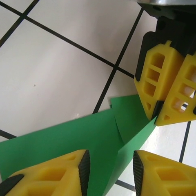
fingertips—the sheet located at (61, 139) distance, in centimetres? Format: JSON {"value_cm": 5.8}
